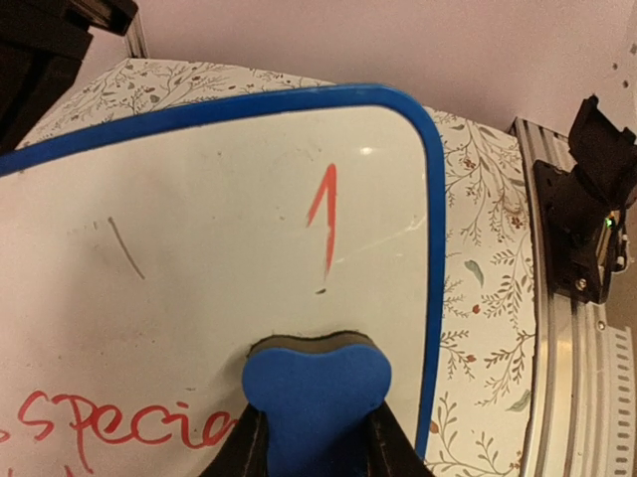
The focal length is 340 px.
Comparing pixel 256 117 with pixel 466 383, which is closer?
pixel 256 117

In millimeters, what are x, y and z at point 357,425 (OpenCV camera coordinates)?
(11, 50, 79)

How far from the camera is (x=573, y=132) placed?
0.240m

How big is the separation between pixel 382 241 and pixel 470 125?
1.344ft

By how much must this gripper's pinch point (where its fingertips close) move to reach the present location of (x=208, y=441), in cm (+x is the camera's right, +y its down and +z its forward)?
(-3.7, 2.0, 0.5)

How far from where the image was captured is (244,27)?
1.595 ft

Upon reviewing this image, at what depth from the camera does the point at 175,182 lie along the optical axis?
7.7cm

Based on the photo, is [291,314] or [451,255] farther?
[451,255]

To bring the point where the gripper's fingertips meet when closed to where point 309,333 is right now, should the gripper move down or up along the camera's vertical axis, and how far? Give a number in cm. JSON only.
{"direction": "up", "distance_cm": 2.4}

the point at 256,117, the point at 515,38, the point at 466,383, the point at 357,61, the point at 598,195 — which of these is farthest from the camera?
the point at 357,61

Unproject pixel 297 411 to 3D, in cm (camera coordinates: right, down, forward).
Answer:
(-0.5, 4.5, 7.7)

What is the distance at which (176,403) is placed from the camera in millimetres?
93

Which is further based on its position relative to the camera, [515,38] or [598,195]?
[515,38]

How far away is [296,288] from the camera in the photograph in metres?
0.089

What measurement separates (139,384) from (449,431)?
0.655ft

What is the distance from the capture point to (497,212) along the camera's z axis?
319mm

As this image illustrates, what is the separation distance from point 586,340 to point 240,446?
12.27 inches

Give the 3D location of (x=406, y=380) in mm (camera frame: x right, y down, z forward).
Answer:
(30, 49, 104)

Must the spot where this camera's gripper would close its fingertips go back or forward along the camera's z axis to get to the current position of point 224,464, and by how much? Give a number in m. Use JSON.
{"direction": "back", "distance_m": 0.031}

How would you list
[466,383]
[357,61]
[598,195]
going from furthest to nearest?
1. [357,61]
2. [598,195]
3. [466,383]

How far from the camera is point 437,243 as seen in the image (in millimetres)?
92

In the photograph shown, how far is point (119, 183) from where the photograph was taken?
74mm

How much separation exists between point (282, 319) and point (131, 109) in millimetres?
453

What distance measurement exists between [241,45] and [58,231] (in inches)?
21.61

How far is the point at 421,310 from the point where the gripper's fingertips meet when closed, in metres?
0.043

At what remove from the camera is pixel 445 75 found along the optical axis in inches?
17.55
